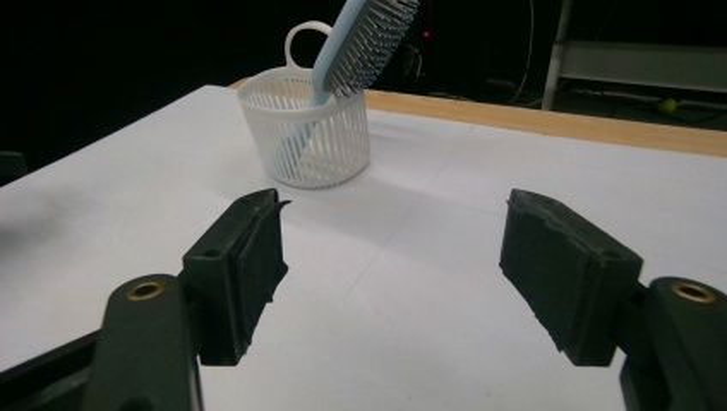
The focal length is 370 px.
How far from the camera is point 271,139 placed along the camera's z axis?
35.7 centimetres

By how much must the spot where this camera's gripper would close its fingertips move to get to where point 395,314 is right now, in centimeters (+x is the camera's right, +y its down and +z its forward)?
(1.4, 6.7, 14.8)

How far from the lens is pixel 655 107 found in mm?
1709

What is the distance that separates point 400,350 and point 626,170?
0.919ft

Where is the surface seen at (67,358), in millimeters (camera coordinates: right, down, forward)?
(-49, 25, 61)

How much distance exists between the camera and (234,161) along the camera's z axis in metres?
0.458

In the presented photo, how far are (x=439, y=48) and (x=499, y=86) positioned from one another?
0.366 meters

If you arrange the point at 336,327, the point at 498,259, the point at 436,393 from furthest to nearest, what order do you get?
1. the point at 498,259
2. the point at 336,327
3. the point at 436,393

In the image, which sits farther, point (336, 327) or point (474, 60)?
point (474, 60)

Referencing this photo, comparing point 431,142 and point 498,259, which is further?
point 431,142

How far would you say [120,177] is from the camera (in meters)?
0.464

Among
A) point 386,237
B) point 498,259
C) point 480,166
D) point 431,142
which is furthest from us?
point 431,142

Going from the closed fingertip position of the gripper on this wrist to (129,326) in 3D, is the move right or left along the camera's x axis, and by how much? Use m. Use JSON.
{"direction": "left", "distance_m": 0.046}

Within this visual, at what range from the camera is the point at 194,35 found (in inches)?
53.47

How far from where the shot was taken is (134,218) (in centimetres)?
39.2

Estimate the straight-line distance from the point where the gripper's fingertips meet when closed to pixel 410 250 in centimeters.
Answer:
19.7

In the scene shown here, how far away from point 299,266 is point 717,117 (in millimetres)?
2079

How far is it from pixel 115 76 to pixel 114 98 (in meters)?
0.068

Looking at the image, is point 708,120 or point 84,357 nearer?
point 84,357

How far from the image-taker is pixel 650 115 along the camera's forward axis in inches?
66.32

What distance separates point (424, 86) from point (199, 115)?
5.496 feet

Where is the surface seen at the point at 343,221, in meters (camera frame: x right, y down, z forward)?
(-0.017, 0.014, 0.344)

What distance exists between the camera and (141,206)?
1.343ft

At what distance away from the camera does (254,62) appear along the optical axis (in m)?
1.588

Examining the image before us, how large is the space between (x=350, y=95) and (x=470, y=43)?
1.635 m

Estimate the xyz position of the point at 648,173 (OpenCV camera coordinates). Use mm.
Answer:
(266, -30, 341)

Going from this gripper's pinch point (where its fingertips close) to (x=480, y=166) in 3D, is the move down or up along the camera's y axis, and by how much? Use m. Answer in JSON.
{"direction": "up", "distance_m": 0.049}
